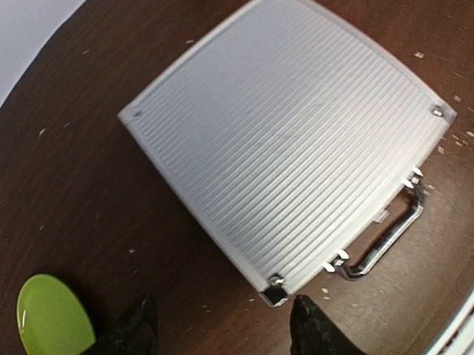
The gripper's remaining advance to be level with the chrome handle is 3.5 inches.
The lateral move that lines the hand up with the chrome handle is 4.5 inches to the right.
